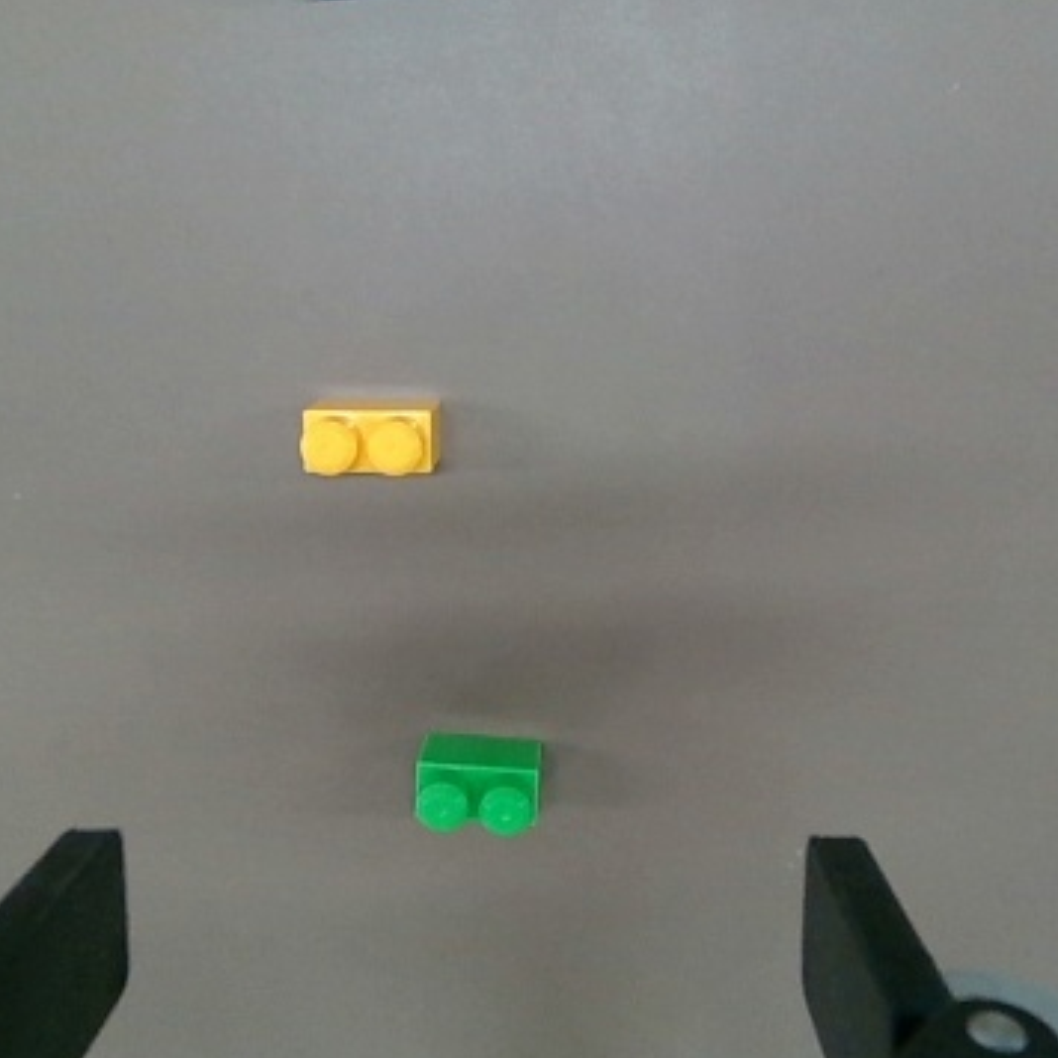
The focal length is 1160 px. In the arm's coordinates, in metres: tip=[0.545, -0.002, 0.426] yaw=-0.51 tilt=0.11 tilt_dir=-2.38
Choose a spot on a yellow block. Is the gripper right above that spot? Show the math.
Yellow block: pixel (352, 438)
Going straight down, the gripper lands at: (549, 385)
Error right in the image ~ -0.094 m
Error up in the image ~ -0.016 m
Image right, in the arm's axes = (cos(yaw), sin(yaw)) = (cos(-0.51), sin(-0.51)) = (0.873, -0.488)
Image up, in the arm's axes = (-sin(yaw), cos(yaw)) = (0.488, 0.873)
Move = error right * image right + error up * image up = -0.094 * (0.873, -0.488) + (-0.016) * (0.488, 0.873) = (-0.090, 0.032) m
Target = tip + move = (0.545, -0.002) + (-0.090, 0.032) = (0.455, 0.030) m
Length of the move = sqrt((-0.090)**2 + 0.032**2) = 0.096 m
Lined up (within 0.02 m)? 0.096 >= 0.02, so no
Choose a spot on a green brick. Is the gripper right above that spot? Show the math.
Green brick: pixel (471, 780)
Going straight down, the gripper lands at: (549, 385)
Error right in the image ~ -0.043 m
Error up in the image ~ -0.194 m
Image right, in the arm's axes = (cos(yaw), sin(yaw)) = (cos(-0.51), sin(-0.51)) = (0.873, -0.488)
Image up, in the arm's axes = (-sin(yaw), cos(yaw)) = (0.488, 0.873)
Move = error right * image right + error up * image up = -0.043 * (0.873, -0.488) + (-0.194) * (0.488, 0.873) = (-0.132, -0.148) m
Target = tip + move = (0.545, -0.002) + (-0.132, -0.148) = (0.413, -0.150) m
Length of the move = sqrt((-0.132)**2 + (-0.148)**2) = 0.198 m
Lined up (within 0.02 m)? 0.198 >= 0.02, so no
